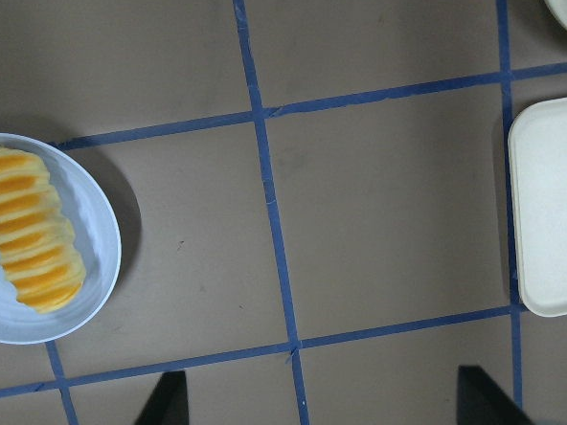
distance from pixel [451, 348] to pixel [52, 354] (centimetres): 42.1
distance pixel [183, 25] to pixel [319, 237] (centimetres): 23.6
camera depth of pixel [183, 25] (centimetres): 40.4
